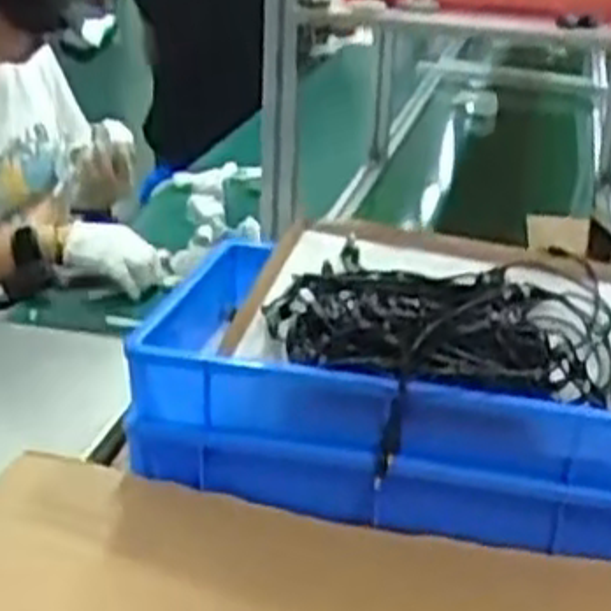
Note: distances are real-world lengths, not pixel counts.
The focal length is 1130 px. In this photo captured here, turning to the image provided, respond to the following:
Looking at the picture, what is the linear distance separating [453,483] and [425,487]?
22mm

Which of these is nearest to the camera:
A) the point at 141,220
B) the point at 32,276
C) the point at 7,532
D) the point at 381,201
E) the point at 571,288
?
the point at 7,532

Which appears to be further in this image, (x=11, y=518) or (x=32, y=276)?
(x=32, y=276)

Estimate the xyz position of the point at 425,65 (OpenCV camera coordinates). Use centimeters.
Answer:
(28.9, -57.1, 273.9)

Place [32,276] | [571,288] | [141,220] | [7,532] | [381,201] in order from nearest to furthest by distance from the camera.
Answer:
[7,532]
[571,288]
[32,276]
[141,220]
[381,201]

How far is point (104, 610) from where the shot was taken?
81.3 centimetres

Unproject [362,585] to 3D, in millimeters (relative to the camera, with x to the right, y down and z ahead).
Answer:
(44, 220, 879)

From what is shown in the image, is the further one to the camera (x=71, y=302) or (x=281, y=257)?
(x=71, y=302)

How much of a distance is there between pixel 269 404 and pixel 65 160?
3.193ft

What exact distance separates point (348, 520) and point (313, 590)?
0.070 meters

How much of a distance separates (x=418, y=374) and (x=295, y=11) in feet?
1.855

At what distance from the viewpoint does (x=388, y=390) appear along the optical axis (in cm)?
86.2

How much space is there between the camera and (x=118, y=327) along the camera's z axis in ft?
4.565

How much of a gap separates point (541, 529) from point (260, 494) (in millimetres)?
231

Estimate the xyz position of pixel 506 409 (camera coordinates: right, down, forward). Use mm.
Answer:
(152, 79, 848)

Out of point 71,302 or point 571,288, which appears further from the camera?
point 71,302

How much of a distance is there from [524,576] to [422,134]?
196.4 centimetres

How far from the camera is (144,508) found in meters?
0.909

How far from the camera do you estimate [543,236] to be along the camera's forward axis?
5.610 ft

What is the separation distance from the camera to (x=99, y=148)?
68.82 inches

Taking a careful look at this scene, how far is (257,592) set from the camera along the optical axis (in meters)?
0.859

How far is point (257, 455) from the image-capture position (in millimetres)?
914

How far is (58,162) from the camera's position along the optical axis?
174.9 cm
